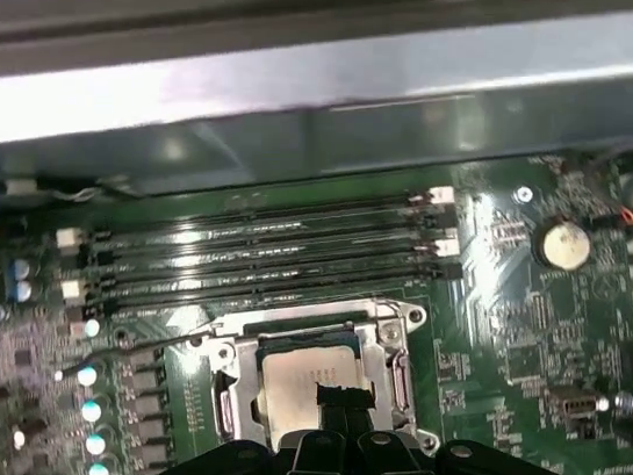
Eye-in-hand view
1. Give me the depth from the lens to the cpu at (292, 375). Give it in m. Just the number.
0.192
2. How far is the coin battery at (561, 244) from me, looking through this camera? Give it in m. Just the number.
0.195
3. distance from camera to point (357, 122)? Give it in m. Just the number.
0.110
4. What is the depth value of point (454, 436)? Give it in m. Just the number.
0.207
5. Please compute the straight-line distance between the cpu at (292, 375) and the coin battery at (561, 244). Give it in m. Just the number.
0.127
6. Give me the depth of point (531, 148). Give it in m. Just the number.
0.183
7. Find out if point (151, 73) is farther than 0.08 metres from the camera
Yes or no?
No
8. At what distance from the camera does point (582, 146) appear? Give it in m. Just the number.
0.192
